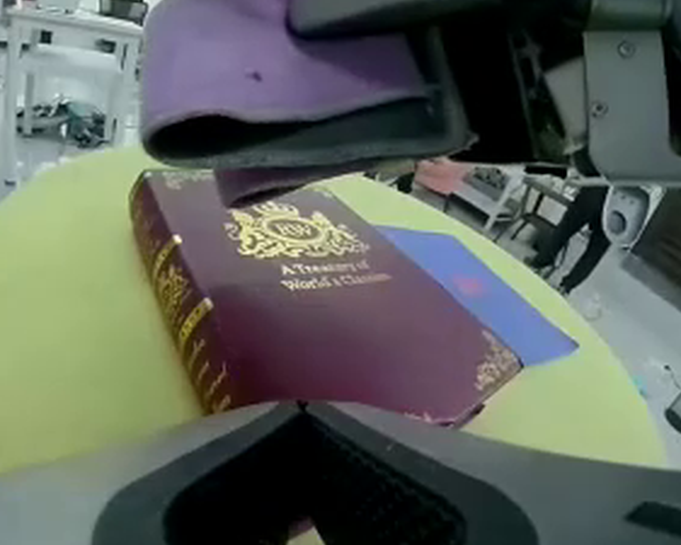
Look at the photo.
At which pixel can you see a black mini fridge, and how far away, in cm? no black mini fridge in this image
